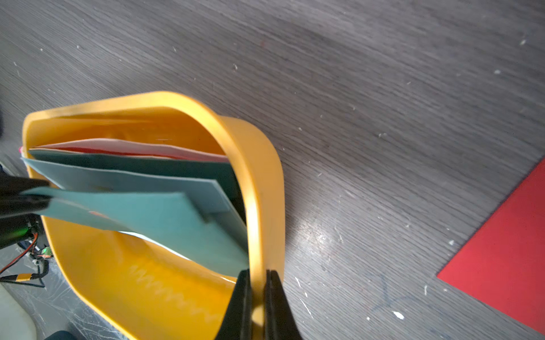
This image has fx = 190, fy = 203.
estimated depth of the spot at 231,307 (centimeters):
7.1
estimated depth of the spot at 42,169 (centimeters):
11.6
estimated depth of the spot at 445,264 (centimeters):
13.1
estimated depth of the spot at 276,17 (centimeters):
13.4
